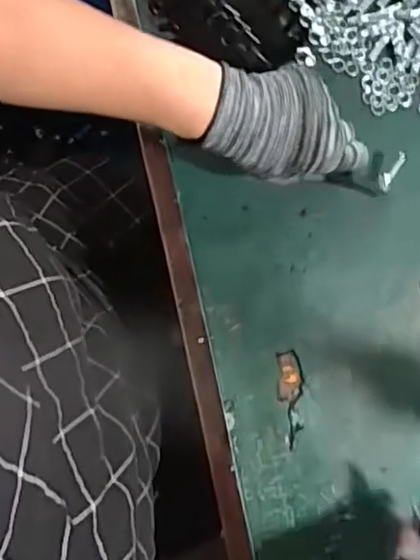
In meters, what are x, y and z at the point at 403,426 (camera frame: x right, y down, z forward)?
(0.155, 0.116, 0.491)

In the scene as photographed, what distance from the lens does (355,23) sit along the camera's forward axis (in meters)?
0.495

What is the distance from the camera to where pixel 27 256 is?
333 millimetres

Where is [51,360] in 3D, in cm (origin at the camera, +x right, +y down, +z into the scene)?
(-8.0, 4.0, 31.6)

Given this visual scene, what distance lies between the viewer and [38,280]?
1.081 feet

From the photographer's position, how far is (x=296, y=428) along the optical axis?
1.595ft

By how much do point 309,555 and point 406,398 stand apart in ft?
0.460

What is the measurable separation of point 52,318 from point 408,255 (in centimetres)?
30.1

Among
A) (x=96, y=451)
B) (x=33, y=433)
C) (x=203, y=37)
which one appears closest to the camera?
(x=33, y=433)

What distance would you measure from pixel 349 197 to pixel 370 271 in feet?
0.210

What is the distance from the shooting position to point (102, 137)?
1.055 m

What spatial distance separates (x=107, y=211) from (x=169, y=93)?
0.249 metres

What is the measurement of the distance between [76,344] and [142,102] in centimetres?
16.2

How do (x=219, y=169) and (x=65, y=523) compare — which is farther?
(x=219, y=169)

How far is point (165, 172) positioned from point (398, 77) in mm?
217

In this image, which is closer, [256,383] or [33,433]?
[33,433]

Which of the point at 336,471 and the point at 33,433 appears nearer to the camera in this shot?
the point at 33,433

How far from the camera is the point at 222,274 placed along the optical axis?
49.0 cm

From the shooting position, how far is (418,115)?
1.637 feet

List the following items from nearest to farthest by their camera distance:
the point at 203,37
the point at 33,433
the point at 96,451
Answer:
the point at 33,433 < the point at 96,451 < the point at 203,37

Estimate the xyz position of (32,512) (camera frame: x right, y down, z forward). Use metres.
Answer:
(-0.075, 0.097, 0.271)

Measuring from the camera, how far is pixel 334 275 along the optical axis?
49.4 cm

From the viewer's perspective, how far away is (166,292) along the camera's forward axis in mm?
601
